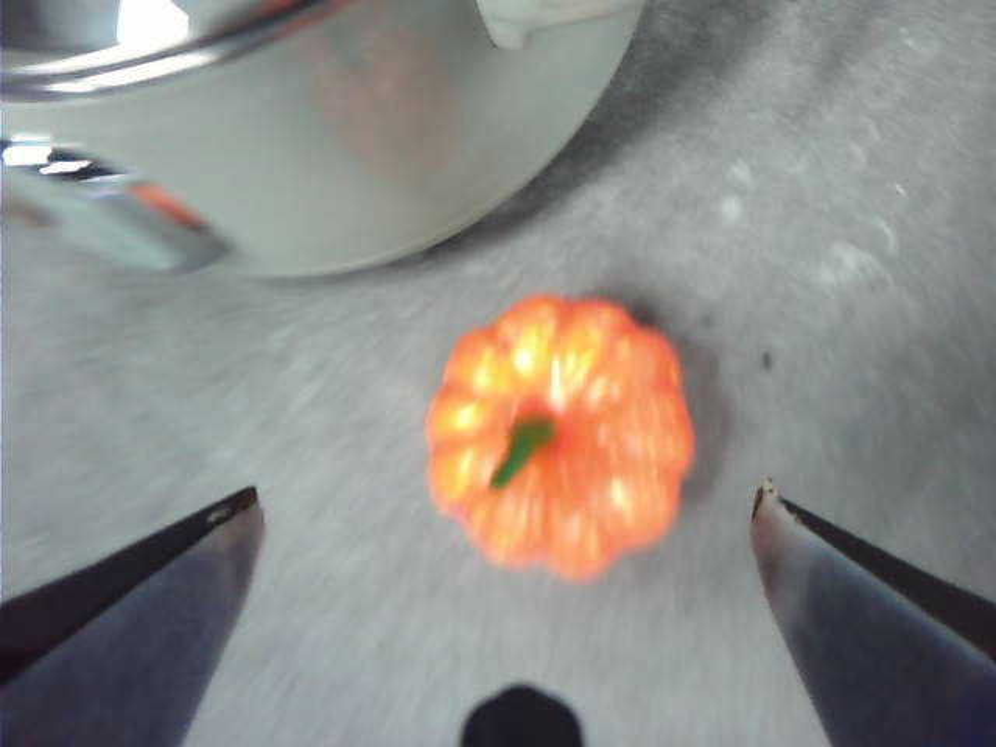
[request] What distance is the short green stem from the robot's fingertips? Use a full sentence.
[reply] Measured from the fingertips, the short green stem is 63 mm away.
